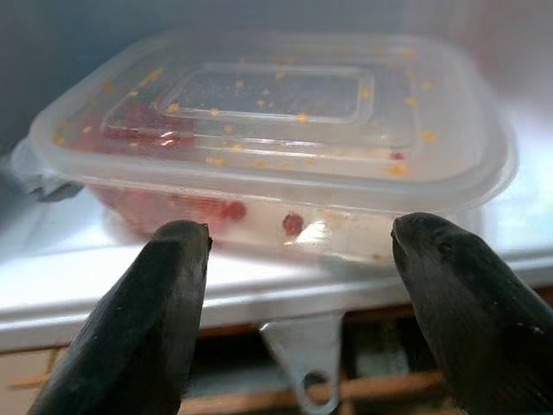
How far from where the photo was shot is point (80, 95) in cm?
18.6

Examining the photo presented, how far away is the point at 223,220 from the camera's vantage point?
16.4 cm

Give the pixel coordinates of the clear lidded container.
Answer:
[276,139]

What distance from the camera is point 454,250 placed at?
7.2 cm

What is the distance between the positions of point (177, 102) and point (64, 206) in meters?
0.084

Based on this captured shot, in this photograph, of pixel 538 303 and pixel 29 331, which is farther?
pixel 29 331

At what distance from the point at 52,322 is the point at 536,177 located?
0.767 feet

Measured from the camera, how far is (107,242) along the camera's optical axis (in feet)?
0.532

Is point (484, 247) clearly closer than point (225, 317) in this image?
Yes

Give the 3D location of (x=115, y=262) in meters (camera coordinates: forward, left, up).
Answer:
(0.155, 0.071, -0.027)

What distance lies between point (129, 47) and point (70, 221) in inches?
5.43

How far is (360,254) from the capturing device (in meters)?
0.155

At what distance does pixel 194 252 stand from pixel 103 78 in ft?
0.543

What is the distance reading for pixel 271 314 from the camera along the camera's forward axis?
155mm

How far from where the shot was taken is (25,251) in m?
0.161

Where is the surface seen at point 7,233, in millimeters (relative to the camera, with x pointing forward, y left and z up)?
(168, 130, -15)

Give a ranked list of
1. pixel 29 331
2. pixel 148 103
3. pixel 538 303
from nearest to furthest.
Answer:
pixel 538 303, pixel 29 331, pixel 148 103

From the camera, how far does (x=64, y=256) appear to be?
15.8 cm
